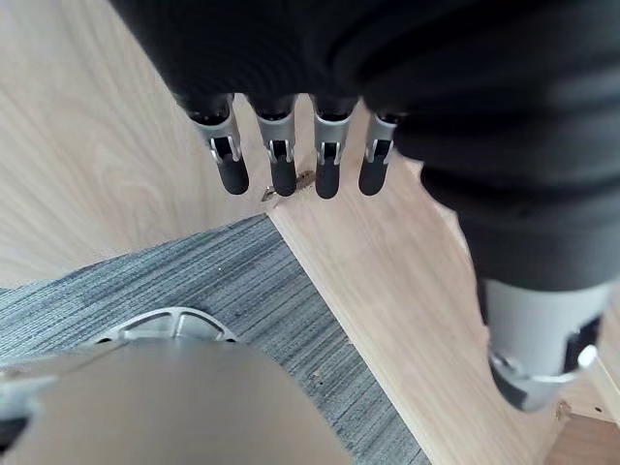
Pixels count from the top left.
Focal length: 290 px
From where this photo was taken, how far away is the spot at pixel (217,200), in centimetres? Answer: Looks like 42.8 cm.
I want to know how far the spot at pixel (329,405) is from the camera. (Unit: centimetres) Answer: Approximately 61.8 cm.
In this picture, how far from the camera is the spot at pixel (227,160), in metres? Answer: 0.131 m, roughly.
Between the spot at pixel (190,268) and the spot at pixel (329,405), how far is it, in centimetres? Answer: Just about 40.3 cm.
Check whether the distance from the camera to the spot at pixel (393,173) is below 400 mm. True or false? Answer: false
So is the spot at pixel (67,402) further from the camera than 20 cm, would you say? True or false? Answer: false
